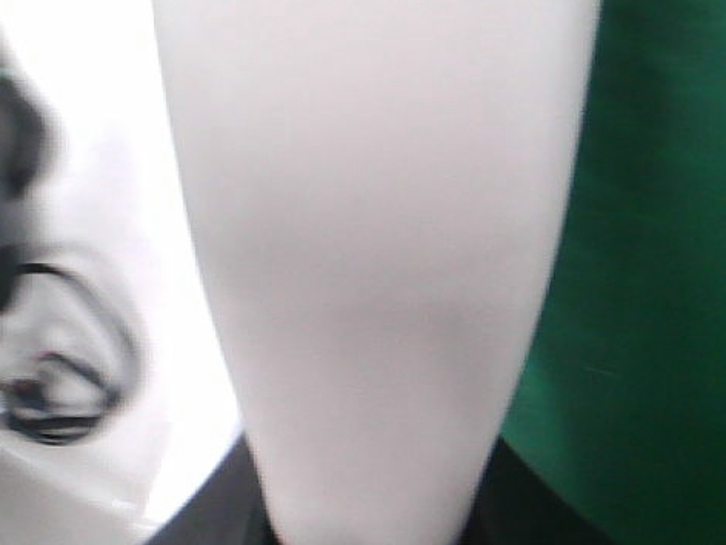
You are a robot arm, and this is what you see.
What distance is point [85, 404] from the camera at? 10.4 in
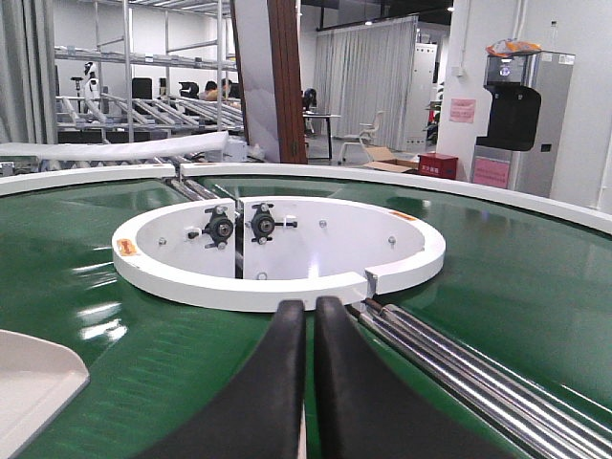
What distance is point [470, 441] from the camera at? 2.4 in
